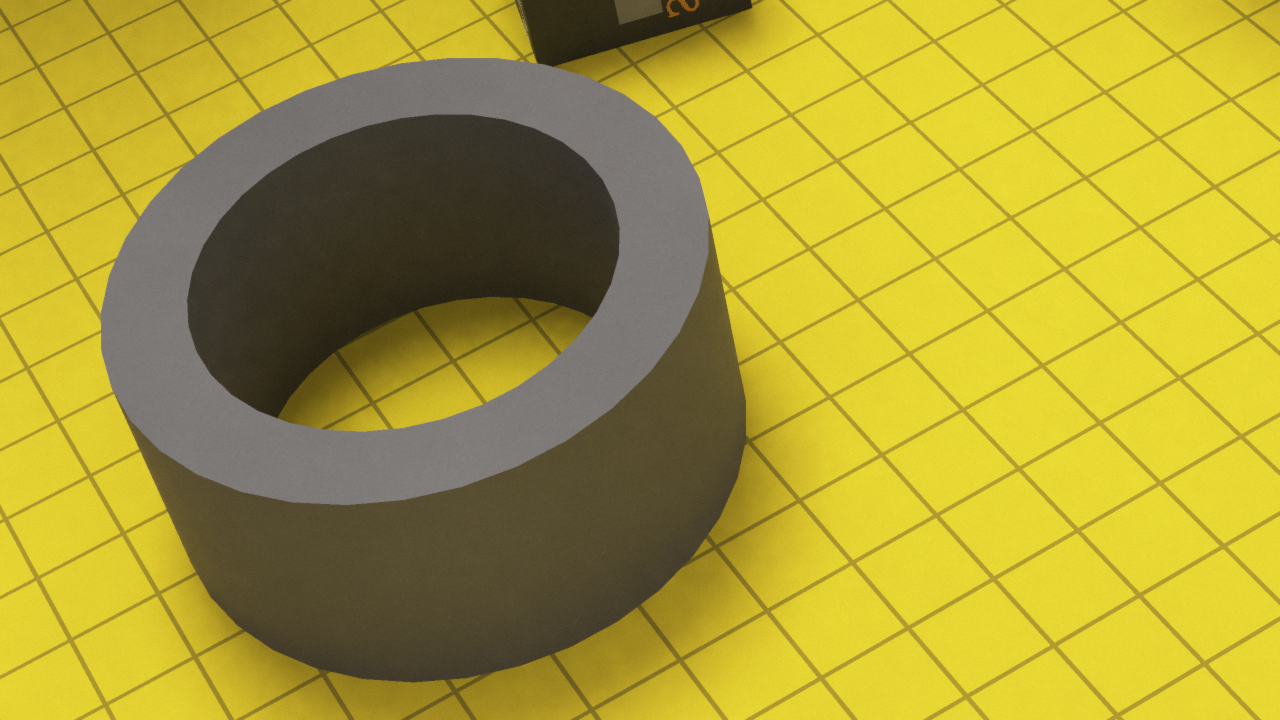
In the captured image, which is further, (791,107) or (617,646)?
(791,107)

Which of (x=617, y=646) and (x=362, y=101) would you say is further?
(x=362, y=101)

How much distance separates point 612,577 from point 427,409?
6.6cm

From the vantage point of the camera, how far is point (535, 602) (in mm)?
450

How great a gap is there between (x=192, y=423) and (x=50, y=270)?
4.61 inches

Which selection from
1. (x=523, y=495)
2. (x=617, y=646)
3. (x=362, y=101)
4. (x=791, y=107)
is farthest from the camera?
(x=791, y=107)

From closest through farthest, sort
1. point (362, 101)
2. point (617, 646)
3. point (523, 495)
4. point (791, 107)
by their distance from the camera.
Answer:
point (523, 495), point (617, 646), point (362, 101), point (791, 107)

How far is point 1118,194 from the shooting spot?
51.3cm

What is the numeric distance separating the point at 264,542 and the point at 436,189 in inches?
3.51

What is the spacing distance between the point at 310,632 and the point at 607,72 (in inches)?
6.16

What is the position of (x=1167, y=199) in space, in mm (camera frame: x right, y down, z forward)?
(100, -30, 510)

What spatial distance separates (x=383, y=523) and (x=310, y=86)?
0.170 meters

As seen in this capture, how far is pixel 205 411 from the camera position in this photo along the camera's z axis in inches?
17.54

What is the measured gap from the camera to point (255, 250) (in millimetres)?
489

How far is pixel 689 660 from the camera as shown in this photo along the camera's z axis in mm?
455

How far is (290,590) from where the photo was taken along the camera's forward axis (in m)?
0.450

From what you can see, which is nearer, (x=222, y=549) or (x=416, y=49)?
(x=222, y=549)

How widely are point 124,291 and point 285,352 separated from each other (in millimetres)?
46

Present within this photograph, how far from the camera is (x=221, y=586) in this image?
18.38 inches

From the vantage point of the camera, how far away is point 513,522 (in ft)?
1.426

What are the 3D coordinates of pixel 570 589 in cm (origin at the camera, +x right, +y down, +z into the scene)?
(-1.2, 3.9, 45.1)

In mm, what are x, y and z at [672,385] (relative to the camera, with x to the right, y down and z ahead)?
(5, 4, 444)

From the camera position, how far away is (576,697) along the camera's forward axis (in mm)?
453
